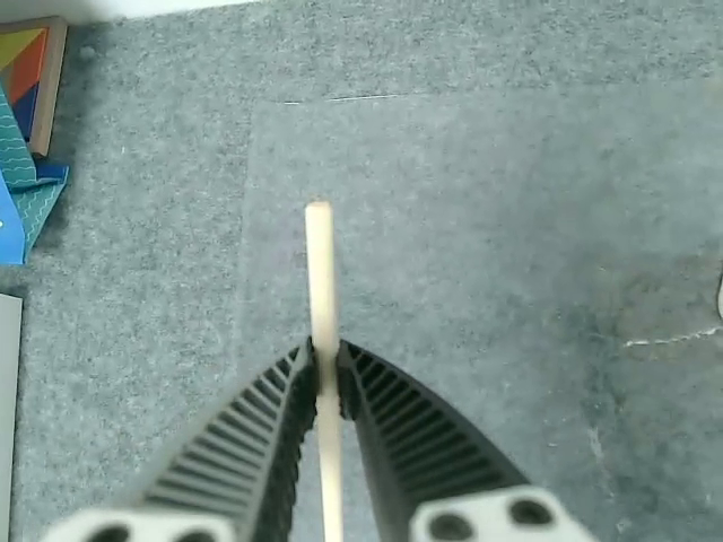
Camera-to-surface at (x=212, y=164) range?
[A] 64.3 cm
[B] 36.7 cm
Answer: B
I need the actual distance from the surface at (x=212, y=164) to the coloured board at (x=24, y=80), not the on-screen one.
[A] 17.3 cm
[B] 9.7 cm
[C] 31.0 cm
[D] 5.4 cm
Answer: A
How far is the surface at (x=292, y=46) beyond the surface at (x=572, y=183) as seen from the camera?
[A] 11.0 cm
[B] 5.6 cm
Answer: B
what is distance of the coloured board at (x=24, y=80) to the camera
[A] 39.6 cm
[B] 122.0 cm
[C] 214.3 cm
[D] 69.5 cm
Answer: A
Please estimate how far the surface at (x=212, y=237) lies from the surface at (x=547, y=464).
[A] 14.6 cm
[B] 25.5 cm
Answer: B
